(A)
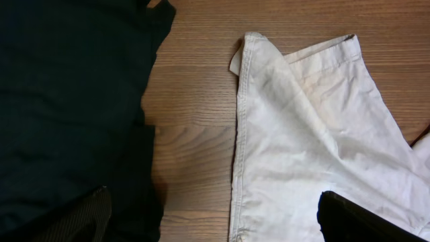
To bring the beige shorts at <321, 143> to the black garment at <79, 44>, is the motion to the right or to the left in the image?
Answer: left
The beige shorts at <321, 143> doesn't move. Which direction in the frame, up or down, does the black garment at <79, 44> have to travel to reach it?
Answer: down
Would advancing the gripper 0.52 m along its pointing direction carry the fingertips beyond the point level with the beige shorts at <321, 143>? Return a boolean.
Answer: true
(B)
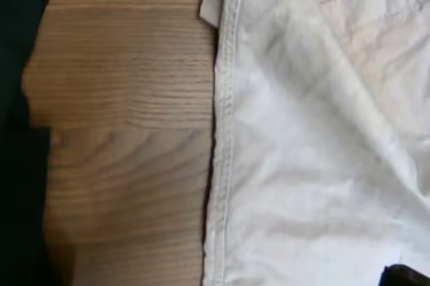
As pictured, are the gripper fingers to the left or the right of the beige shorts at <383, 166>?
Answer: left
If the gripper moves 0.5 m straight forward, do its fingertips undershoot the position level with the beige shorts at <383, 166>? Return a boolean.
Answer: false
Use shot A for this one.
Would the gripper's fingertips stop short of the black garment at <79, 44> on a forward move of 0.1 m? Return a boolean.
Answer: true
